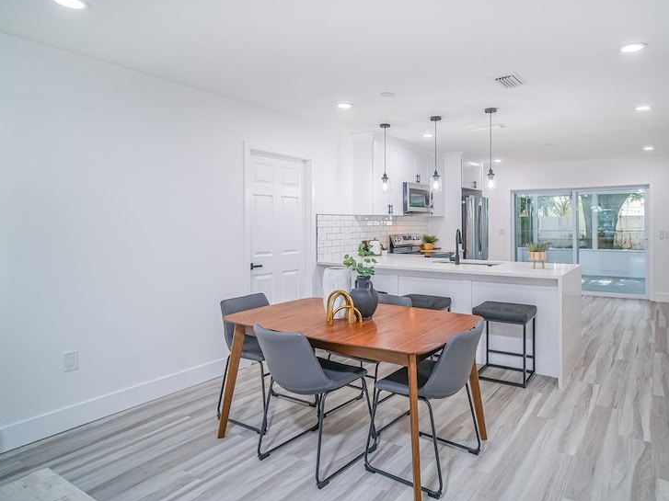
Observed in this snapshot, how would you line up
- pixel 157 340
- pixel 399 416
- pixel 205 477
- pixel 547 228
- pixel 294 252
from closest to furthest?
1. pixel 205 477
2. pixel 399 416
3. pixel 157 340
4. pixel 294 252
5. pixel 547 228

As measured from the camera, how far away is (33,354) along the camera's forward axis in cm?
300

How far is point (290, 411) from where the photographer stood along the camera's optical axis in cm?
328

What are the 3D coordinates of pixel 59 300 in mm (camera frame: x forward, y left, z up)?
(3112, 1744, -319)

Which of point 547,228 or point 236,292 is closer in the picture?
point 236,292

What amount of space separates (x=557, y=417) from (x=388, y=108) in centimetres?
298

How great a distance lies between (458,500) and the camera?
2.15m

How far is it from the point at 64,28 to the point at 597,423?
4.02m

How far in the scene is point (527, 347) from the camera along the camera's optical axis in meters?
3.94

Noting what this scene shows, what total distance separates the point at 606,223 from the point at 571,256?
781 mm

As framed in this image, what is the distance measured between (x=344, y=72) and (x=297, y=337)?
2049 millimetres

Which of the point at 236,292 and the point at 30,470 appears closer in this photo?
the point at 30,470

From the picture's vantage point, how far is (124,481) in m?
2.48

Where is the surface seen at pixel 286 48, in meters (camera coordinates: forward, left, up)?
(2.97, 0.29, 1.27)

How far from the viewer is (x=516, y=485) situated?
88.3 inches

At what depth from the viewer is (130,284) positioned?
348cm

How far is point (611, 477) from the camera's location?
7.43 ft

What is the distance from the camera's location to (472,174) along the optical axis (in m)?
7.44

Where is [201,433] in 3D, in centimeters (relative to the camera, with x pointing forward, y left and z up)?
(300, 83, -116)

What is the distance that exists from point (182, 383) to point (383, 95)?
2884 millimetres

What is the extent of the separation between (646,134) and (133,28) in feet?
18.5

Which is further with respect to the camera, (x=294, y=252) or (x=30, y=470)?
(x=294, y=252)

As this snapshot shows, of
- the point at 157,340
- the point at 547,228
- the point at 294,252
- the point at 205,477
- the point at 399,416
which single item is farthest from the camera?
the point at 547,228
